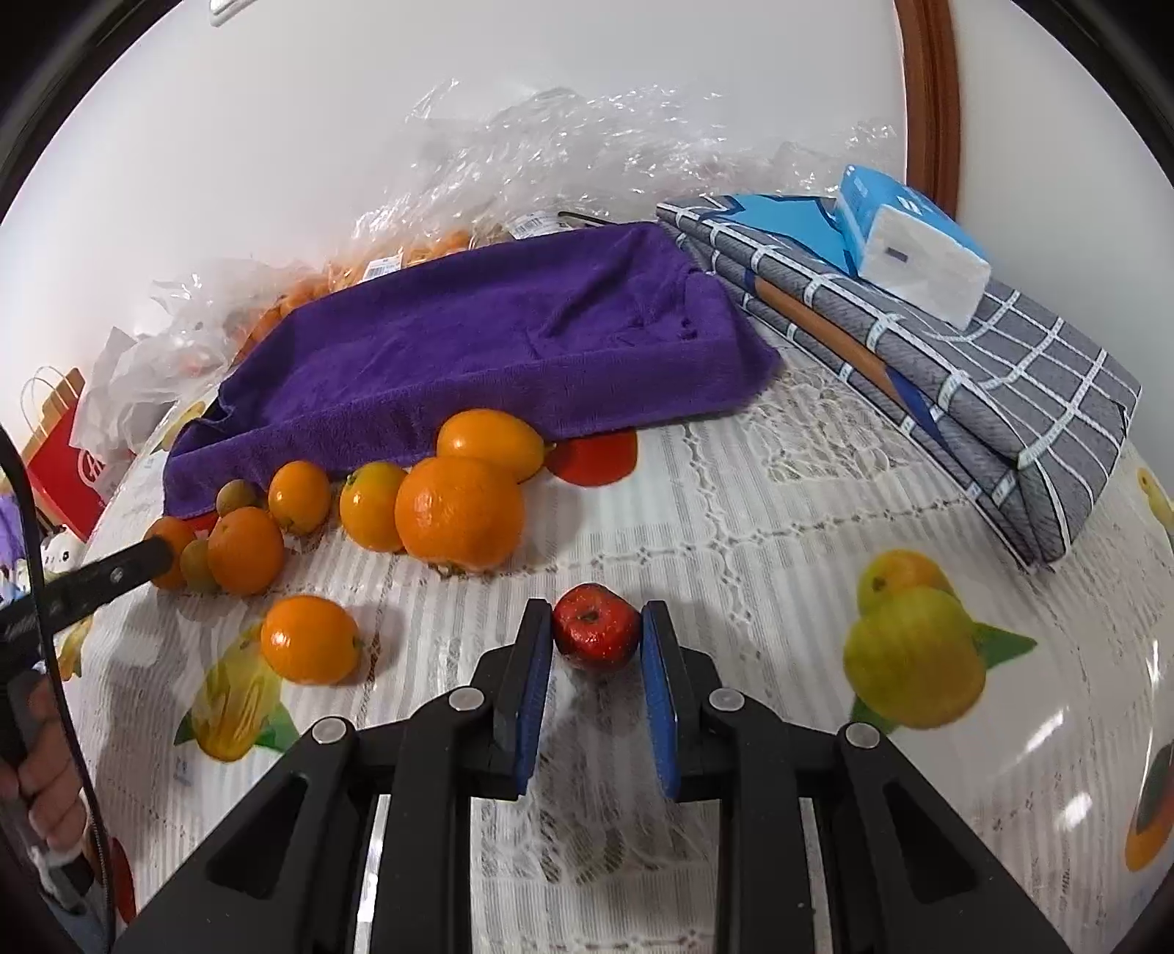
Judged by distance to the camera, the small red fruit at pixel <596, 627> versus the purple towel at pixel <580, 332> is closer.
Vertical direction in the photo, the small red fruit at pixel <596, 627> to the purple towel at pixel <580, 332>: up.
